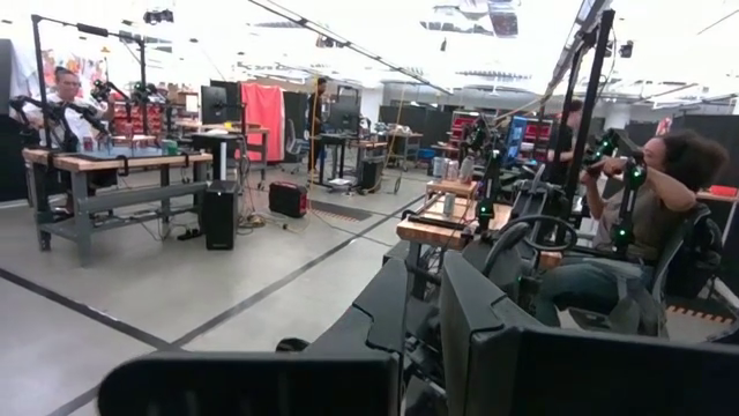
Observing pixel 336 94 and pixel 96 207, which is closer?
pixel 96 207

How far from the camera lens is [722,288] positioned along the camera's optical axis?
122.90 inches

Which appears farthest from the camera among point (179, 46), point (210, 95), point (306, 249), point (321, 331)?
point (179, 46)

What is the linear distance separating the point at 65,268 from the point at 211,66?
11.656 ft

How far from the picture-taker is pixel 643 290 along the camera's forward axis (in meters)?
1.550

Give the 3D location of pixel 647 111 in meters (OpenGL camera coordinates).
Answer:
(3.652, 1.318, -4.903)

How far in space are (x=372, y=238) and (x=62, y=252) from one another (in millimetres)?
2809

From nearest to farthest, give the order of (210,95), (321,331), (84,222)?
(321,331) → (84,222) → (210,95)

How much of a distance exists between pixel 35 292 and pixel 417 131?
4755 millimetres

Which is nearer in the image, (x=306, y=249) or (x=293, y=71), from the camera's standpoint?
(x=306, y=249)

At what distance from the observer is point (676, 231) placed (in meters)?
1.582

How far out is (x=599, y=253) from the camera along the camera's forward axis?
68.44 inches

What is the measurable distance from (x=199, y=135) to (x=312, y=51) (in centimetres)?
232.7

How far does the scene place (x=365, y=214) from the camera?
16.520 feet

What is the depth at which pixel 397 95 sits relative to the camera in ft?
18.490

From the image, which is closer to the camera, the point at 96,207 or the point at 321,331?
the point at 321,331

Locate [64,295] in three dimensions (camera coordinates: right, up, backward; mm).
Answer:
(-2085, -571, -2504)

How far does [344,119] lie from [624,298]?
4.734 m

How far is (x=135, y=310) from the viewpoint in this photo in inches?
94.99

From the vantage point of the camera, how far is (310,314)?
8.417 ft

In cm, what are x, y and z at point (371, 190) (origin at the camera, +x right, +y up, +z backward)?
(-0.9, 32.9, -591.3)

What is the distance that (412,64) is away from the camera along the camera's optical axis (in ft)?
17.532

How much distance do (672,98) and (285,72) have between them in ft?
17.056
